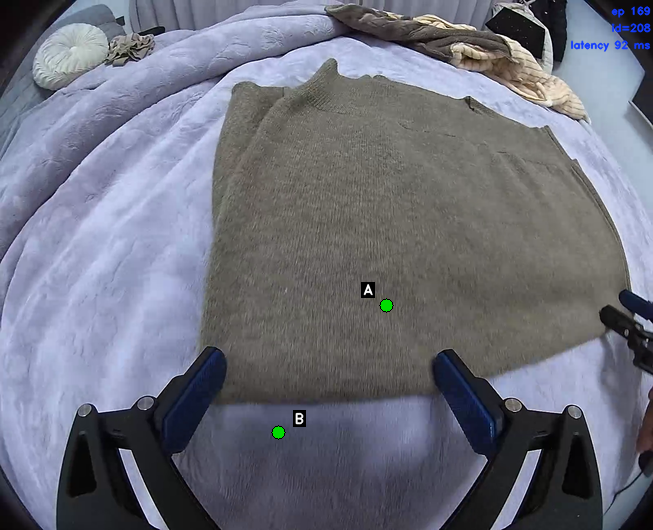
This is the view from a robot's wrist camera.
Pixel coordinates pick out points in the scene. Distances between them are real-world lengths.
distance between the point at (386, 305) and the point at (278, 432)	3.2 in.
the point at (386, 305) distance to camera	4.9 in.
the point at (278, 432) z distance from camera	3.8 in.
